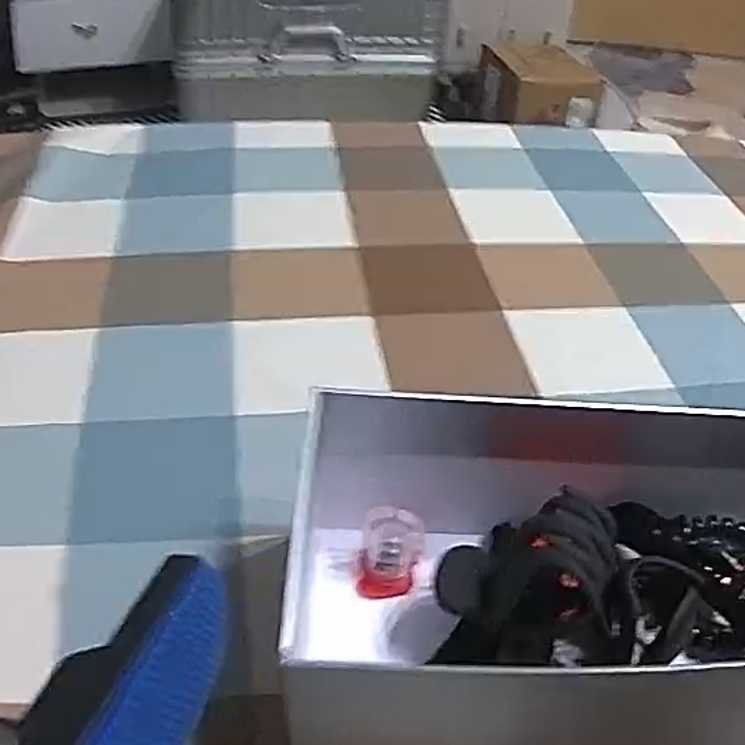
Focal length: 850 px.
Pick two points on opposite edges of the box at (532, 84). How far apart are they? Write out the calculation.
Physical size ≈ 23.1 cm
Edge pixels: (483, 83), (604, 86)
Size in pixels = √((604 - 483)² + (86 - 83)²) = 121 px
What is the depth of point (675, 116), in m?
1.890
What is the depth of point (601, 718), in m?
0.197
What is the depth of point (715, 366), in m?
0.395
